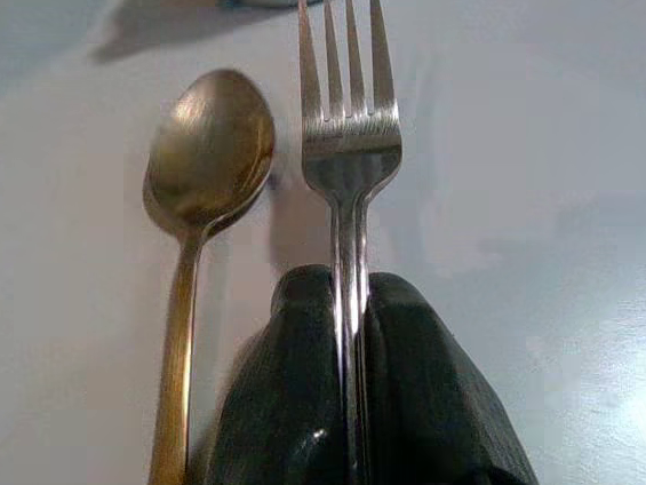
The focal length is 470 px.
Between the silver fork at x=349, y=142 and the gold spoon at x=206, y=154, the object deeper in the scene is the gold spoon.
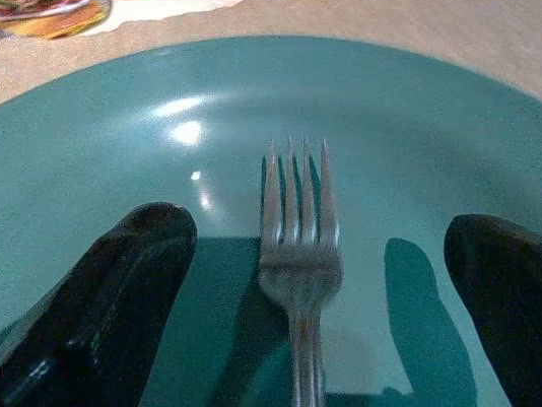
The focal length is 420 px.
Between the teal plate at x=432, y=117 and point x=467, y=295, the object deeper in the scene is the teal plate at x=432, y=117.
